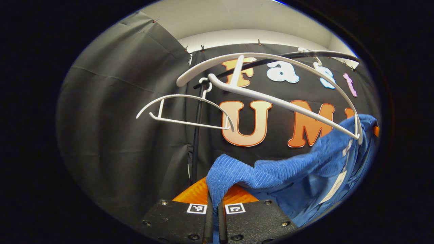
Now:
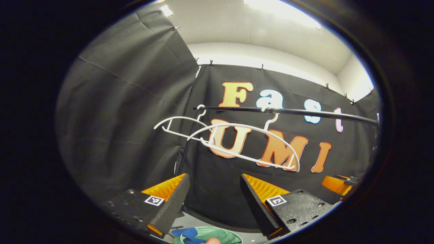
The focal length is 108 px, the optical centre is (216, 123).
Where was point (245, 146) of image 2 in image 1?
[269, 127]
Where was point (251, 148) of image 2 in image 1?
[276, 127]
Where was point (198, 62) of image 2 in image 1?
[188, 51]
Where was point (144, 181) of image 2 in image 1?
[157, 194]
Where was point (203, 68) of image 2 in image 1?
[195, 55]
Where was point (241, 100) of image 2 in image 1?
[249, 75]
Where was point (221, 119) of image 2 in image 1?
[231, 101]
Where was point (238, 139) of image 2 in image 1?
[259, 119]
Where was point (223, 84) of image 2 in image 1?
[222, 63]
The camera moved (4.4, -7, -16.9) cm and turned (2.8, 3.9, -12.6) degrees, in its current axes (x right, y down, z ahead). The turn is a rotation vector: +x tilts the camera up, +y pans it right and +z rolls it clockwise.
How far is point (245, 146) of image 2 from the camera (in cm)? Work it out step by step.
Same point in image 1: (269, 127)
Lens distortion: too large to triangulate
Depth ≈ 76.0 cm
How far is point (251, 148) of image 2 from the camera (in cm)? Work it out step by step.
Same point in image 1: (276, 127)
Lens distortion: too large to triangulate
Depth ≈ 74.3 cm
